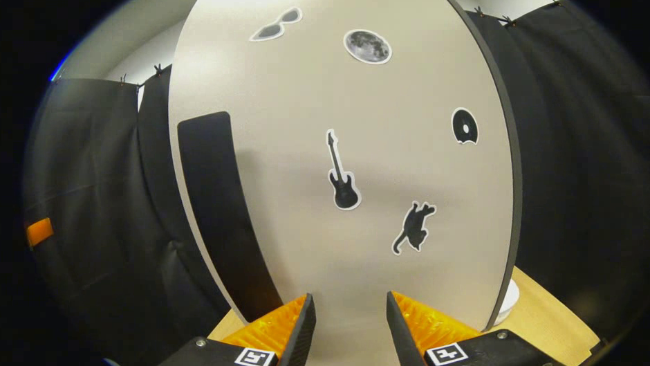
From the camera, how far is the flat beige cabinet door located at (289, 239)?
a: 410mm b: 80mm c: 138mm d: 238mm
c
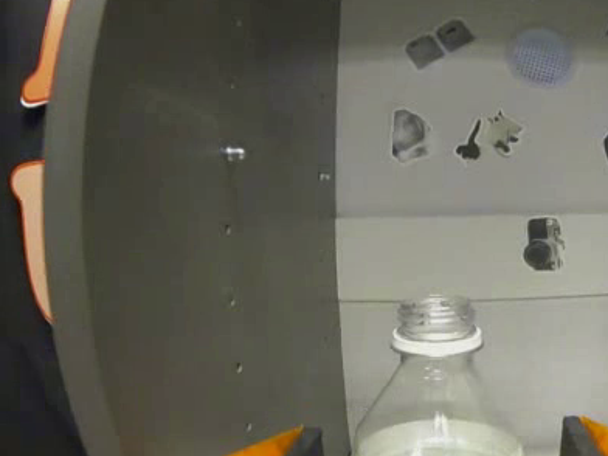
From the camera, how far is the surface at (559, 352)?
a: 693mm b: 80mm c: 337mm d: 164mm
c
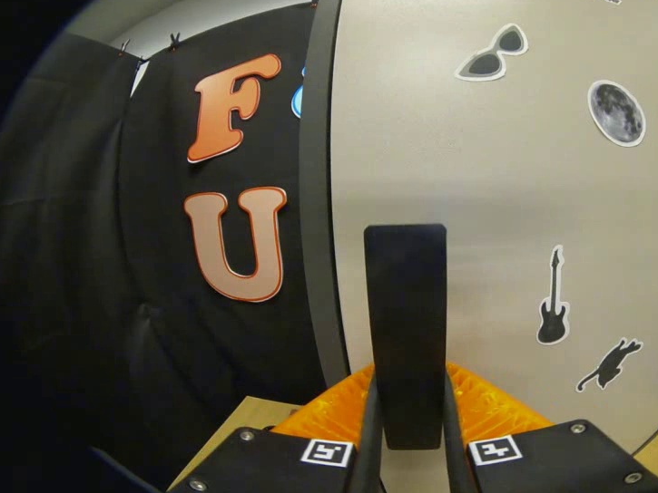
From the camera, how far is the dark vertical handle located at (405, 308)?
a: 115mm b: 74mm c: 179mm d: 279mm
a
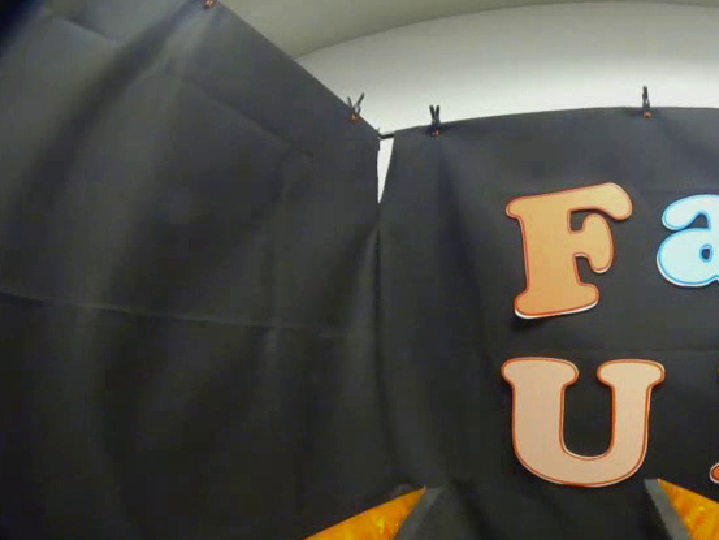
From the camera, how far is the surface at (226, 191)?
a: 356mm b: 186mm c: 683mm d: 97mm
c
